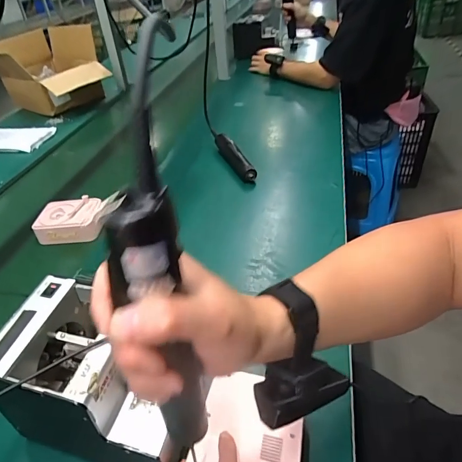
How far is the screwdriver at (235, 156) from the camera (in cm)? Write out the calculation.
Edges: (216, 134), (254, 184)
True size parallel to the image plane ≈ 14.9 cm
Apparent size = √((254 − 216)² + (184 − 134)²) = 63 px
Focal length ≈ 360 px
Depth = focal length × true size / apparent size = 360 × 14.9 / 63 = 85.1 cm
